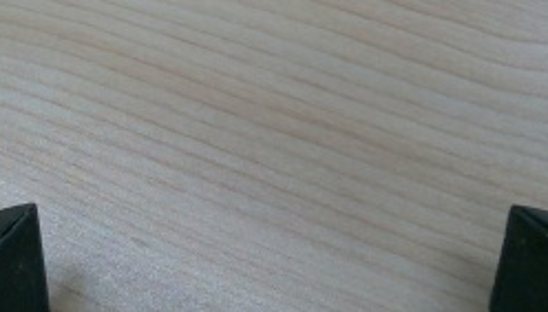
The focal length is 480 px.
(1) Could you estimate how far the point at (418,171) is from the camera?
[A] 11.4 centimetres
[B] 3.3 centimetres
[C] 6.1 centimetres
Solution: [A] 11.4 centimetres
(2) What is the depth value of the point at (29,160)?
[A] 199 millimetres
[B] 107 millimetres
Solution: [B] 107 millimetres
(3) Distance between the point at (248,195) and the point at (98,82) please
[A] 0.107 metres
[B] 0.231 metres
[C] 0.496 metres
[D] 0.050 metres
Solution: [D] 0.050 metres
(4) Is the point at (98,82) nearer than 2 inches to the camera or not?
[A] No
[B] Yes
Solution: [A] No
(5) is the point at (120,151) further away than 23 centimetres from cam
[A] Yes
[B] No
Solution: [B] No
